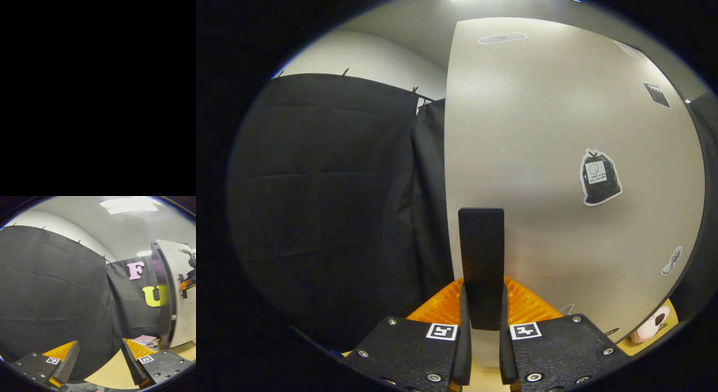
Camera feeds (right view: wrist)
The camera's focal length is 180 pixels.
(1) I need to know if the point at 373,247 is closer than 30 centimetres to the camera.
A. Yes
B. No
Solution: B
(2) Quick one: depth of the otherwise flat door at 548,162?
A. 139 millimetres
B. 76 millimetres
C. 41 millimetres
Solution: A
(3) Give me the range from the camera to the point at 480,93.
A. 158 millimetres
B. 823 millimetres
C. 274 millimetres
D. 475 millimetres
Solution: A
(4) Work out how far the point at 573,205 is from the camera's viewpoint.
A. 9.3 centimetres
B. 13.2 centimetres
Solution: B
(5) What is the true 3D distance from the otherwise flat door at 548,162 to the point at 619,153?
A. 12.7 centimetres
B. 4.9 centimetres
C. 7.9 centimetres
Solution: C
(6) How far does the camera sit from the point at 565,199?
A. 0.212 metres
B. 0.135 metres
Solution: B
